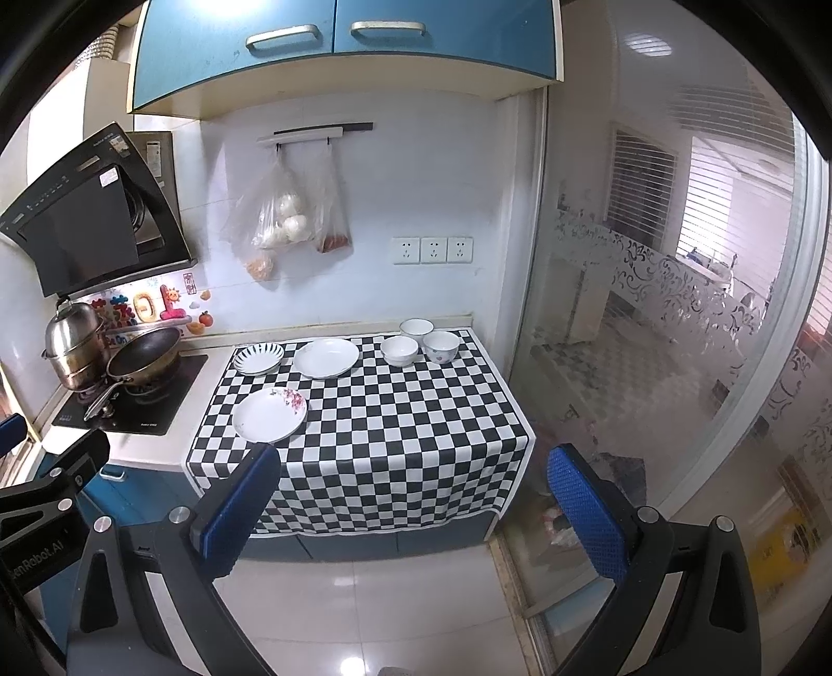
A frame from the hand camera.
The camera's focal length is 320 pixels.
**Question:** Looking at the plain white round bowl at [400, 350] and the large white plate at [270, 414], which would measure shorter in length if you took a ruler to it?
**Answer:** the plain white round bowl

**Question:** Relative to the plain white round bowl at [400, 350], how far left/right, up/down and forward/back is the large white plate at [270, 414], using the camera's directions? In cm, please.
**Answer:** left 34.2 cm, down 17.1 cm and back 21.2 cm

